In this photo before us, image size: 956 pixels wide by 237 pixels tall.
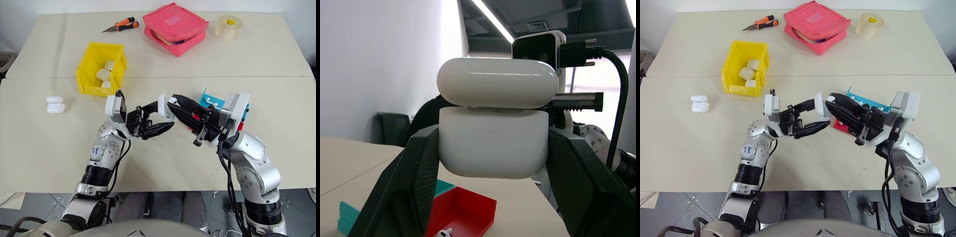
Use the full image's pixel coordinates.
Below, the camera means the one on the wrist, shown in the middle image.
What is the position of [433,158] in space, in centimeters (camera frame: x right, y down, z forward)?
(-1.9, 1.7, 8.3)

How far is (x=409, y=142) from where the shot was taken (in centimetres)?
7.7

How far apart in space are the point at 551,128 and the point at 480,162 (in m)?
0.039

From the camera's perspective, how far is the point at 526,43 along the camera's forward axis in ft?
0.626

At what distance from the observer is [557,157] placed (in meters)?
0.080

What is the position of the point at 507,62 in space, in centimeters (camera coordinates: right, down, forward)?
(1.2, -2.3, 7.9)

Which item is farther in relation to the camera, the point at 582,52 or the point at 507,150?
the point at 582,52

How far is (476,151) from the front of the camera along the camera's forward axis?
85 millimetres

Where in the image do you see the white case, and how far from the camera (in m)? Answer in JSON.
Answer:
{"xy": [494, 148], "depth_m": 0.084}

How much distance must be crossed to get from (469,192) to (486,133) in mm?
285

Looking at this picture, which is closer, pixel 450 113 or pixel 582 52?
pixel 450 113

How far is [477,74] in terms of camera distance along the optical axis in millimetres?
77

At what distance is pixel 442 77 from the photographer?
80 millimetres

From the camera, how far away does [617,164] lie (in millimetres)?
275

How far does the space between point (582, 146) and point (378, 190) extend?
71 mm

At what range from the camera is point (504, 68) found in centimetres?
7.8

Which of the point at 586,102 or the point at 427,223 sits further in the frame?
the point at 586,102
